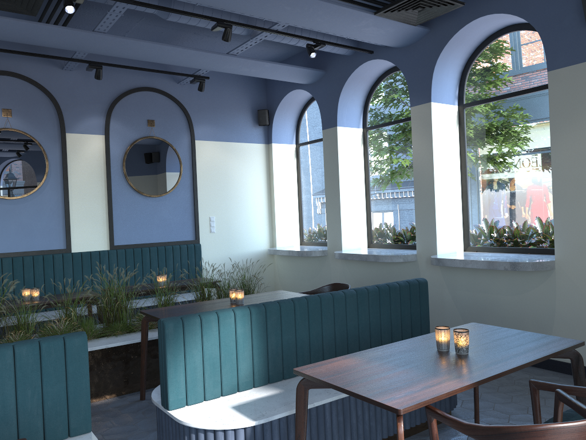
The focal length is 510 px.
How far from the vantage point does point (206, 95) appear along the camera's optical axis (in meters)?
7.65

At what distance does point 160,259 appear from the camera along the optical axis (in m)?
7.10

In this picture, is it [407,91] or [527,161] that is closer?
[527,161]

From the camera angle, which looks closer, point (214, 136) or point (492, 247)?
point (492, 247)

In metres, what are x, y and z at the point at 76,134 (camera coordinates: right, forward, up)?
(-2.80, 6.57, 1.11)

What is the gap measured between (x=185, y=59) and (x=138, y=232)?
8.10 ft

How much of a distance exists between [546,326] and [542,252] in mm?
834

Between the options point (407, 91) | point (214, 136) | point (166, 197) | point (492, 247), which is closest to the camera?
point (492, 247)

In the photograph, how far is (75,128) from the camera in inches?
258

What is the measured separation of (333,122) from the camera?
6934mm

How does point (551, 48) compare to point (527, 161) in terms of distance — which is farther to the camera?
point (527, 161)

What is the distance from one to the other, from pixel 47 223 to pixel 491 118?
5.43 metres

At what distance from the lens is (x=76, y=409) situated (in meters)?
2.52

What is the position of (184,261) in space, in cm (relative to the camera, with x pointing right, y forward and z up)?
(-156, 731, -60)

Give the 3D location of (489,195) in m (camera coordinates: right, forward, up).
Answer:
(2.16, 5.60, 0.27)

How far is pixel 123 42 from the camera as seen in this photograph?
17.8ft

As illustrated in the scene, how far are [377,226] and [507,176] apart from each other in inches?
80.2

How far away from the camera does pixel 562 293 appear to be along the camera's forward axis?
449cm

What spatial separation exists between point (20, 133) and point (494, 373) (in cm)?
601

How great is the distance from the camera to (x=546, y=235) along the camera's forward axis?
5092mm

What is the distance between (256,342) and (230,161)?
16.7 feet

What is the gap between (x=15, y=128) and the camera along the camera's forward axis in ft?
20.2

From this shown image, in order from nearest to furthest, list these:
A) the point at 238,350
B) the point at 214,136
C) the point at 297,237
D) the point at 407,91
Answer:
the point at 238,350
the point at 407,91
the point at 214,136
the point at 297,237
